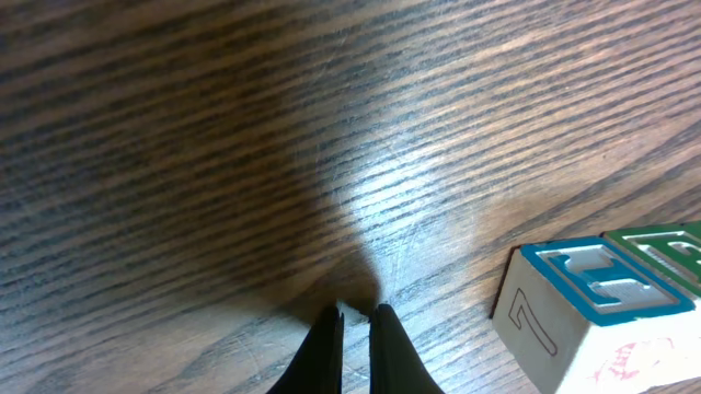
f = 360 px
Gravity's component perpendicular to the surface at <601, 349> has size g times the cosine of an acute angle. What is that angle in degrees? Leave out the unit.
6
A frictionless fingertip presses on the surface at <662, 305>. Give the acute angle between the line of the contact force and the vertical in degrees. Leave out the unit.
89
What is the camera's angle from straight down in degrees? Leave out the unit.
31
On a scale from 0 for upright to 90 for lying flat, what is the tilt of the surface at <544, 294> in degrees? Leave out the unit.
2
